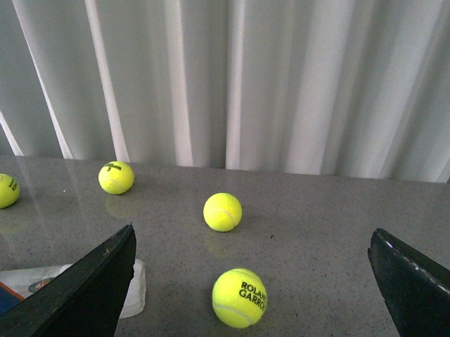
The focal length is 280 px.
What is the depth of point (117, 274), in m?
0.09
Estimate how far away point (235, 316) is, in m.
0.32
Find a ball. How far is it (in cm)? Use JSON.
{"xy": [240, 295], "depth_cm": 32.0}
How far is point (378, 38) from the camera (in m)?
0.55
